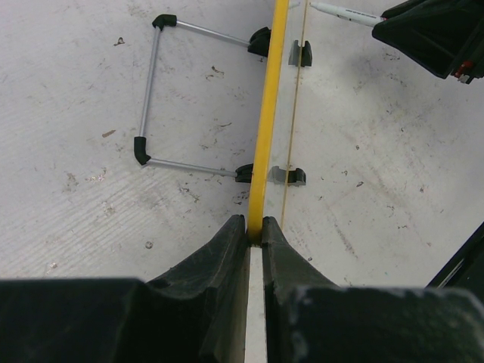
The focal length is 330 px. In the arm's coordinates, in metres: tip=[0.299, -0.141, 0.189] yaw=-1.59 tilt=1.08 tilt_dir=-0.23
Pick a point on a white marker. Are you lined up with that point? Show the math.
White marker: pixel (352, 18)
Where the gripper would land if lowered straight down: (194, 230)
Gap right in the image ~ 0.133 m
Gap up in the image ~ 0.206 m
Image right, in the arm's axes = (cos(yaw), sin(yaw)) = (cos(-1.59), sin(-1.59)) = (-0.019, -1.000)
Image up, in the arm's axes = (-sin(yaw), cos(yaw)) = (1.000, -0.019)
Move = gap right * image right + gap up * image up = 0.133 * (-0.019, -1.000) + 0.206 * (1.000, -0.019) = (0.203, -0.137) m
New position = tip + move = (0.299, -0.141) + (0.203, -0.137) = (0.502, -0.278) m
Length of the move = sqrt(0.203**2 + (-0.137)**2) = 0.245 m
Lined up (within 0.02 m)? 0.245 >= 0.02, so no
